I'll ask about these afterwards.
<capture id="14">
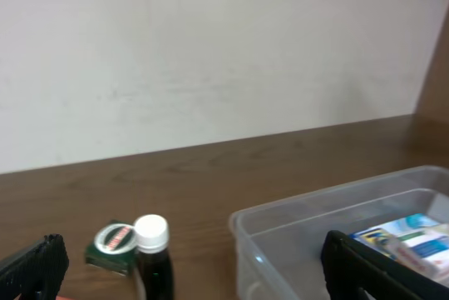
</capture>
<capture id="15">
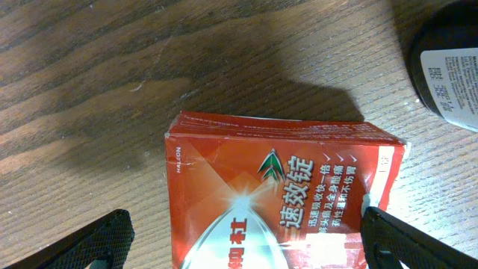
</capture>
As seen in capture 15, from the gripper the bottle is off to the right.
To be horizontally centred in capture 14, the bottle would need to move right.
